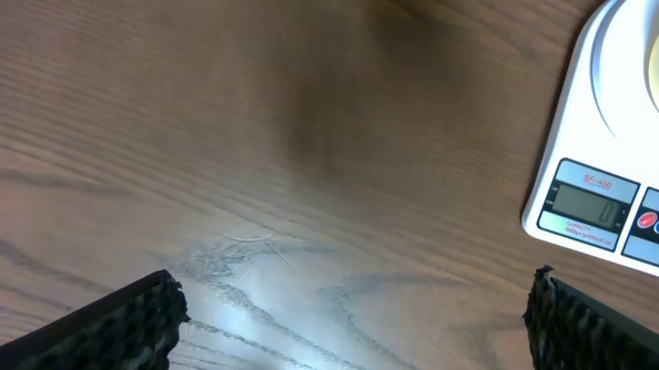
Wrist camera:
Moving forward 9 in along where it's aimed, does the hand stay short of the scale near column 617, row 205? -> Nope.
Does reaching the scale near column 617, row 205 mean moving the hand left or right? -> Right.
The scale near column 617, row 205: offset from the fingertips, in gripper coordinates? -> Right by 7.6 in, then down by 2.6 in, then forward by 6.1 in.
